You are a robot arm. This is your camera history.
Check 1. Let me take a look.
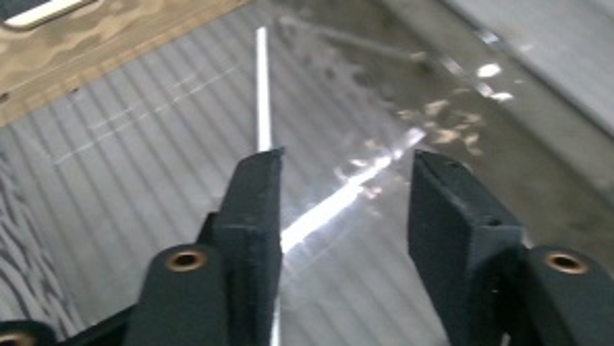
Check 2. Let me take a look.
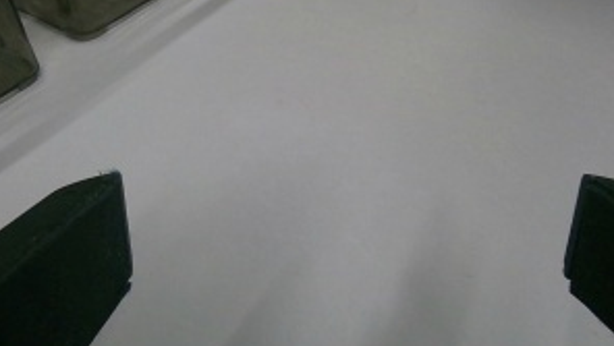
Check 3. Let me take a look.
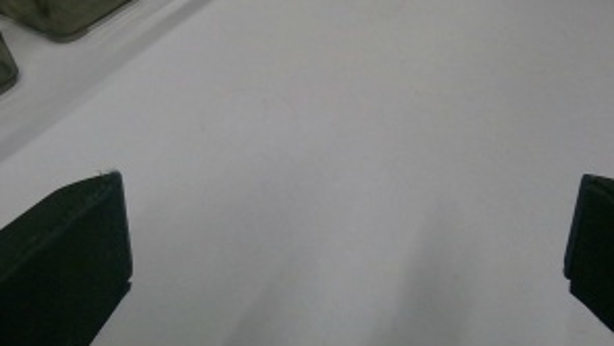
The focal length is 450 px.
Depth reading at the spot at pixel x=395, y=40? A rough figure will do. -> 23 centimetres.
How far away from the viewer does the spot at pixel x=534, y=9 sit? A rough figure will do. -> 26 centimetres.
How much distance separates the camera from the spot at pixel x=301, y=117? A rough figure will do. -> 19 centimetres.
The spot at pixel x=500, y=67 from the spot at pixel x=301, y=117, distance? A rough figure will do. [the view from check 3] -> 11 centimetres.
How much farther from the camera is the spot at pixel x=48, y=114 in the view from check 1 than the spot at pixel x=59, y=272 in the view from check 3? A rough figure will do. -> 16 centimetres.
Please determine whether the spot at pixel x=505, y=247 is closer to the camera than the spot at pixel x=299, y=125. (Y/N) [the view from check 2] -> Y.
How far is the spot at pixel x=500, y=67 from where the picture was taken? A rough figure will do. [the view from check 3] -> 22 centimetres.
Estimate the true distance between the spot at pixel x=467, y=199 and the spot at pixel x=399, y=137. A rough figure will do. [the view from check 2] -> 4 centimetres.
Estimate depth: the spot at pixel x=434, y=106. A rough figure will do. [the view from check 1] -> 17 centimetres.
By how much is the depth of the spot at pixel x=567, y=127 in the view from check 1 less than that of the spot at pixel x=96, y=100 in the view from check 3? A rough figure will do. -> 4 centimetres.
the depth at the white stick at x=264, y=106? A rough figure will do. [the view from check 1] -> 23 centimetres.
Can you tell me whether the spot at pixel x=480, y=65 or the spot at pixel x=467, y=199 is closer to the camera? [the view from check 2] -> The spot at pixel x=467, y=199.
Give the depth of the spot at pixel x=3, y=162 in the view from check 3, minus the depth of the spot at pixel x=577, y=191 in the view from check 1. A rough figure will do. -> 3 centimetres.
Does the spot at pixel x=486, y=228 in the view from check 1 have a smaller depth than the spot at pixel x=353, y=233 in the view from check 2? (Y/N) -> Y.
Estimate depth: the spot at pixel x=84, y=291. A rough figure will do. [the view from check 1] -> 19 centimetres.
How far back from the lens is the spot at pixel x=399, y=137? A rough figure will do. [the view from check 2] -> 19 centimetres.
